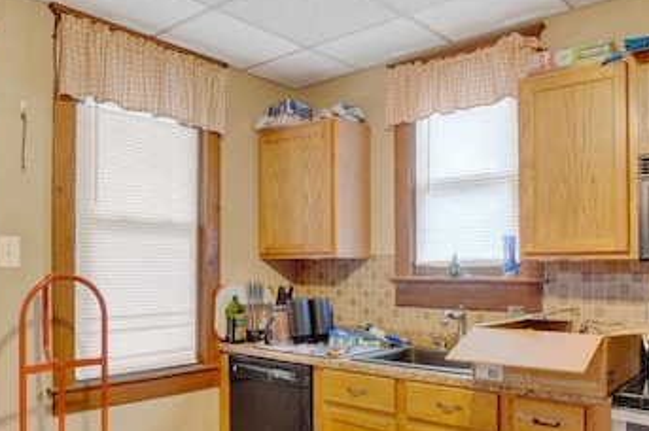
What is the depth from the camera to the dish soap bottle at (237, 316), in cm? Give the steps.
Edge pixels: (235, 295), (237, 343)
Actual size parallel to the image plane ≈ 27.9 cm
Apparent size = √((237 − 235)² + (343 − 295)²) = 48 px
Focal length ≈ 550 px
Distance = focal length × actual size / apparent size = 550 × 27.9 / 48 = 319.7 cm
